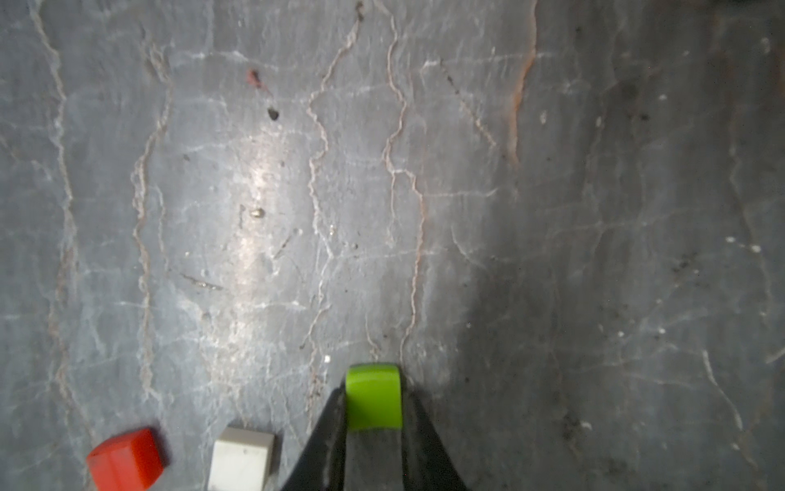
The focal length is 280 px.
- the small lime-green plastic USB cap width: 18 mm
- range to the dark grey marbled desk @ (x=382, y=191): 93 mm
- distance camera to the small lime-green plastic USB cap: 89 mm
